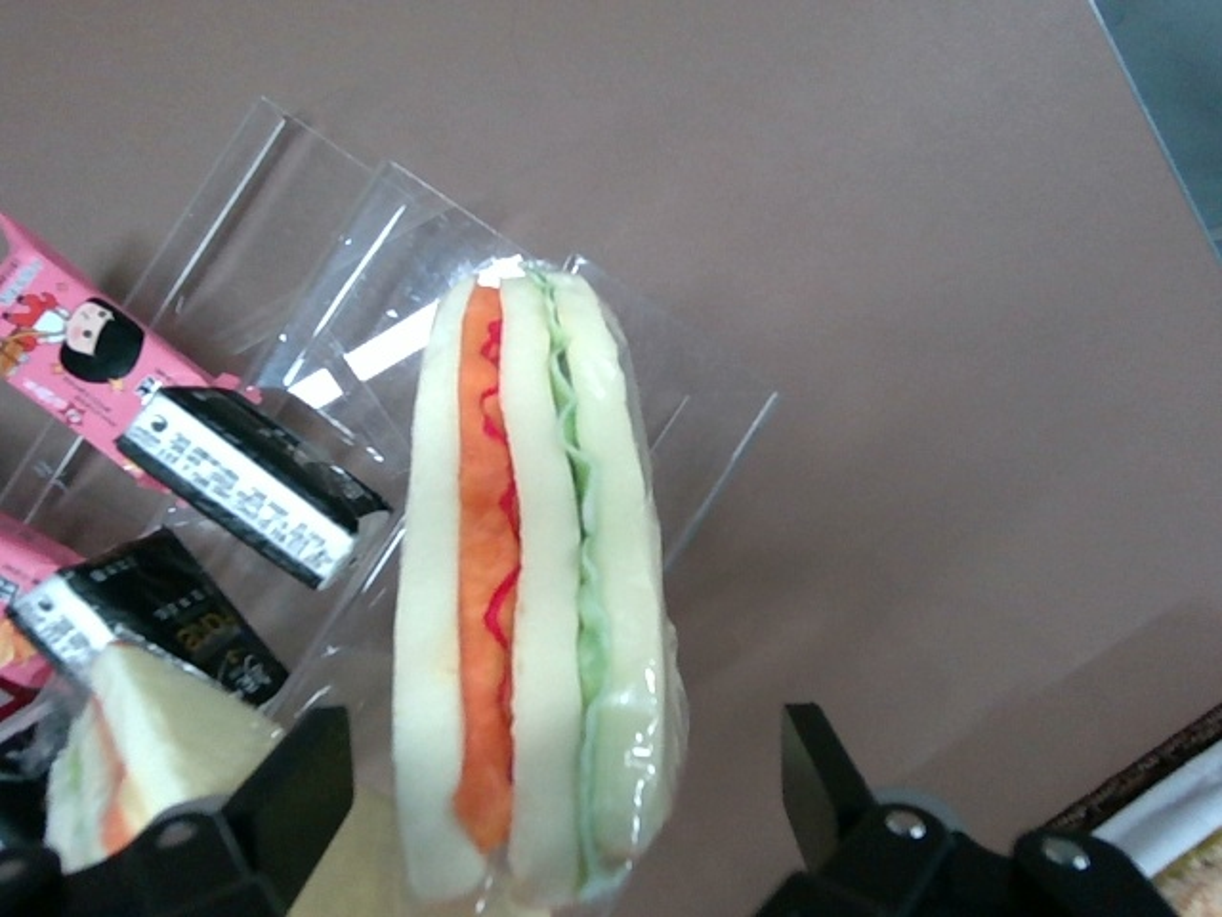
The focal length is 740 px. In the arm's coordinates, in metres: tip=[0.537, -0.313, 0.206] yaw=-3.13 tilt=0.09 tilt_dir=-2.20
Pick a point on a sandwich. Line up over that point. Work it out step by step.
Sandwich: at (537, 682)
Spot straight below the gripper: (573, 712)
Gap right in the picture: about -0.007 m
Gap up in the picture: about 0.012 m
Picture right, in the arm's axes = (cos(yaw), sin(yaw)) = (cos(-3.13), sin(-3.13)) = (-1.000, -0.012)
Picture up, in the arm's axes = (-sin(yaw), cos(yaw)) = (0.012, -1.000)
Move = gap right * picture right + gap up * picture up = -0.007 * (-1.000, -0.012) + 0.012 * (0.012, -1.000) = (0.007, -0.012) m
New position = tip + move = (0.537, -0.313) + (0.007, -0.012) = (0.544, -0.325) m
Length of the move = sqrt(0.007^2 + (-0.012)^2) = 0.014 m
Lined up already (within 0.02 m)? 0.014 < 0.02, so yes
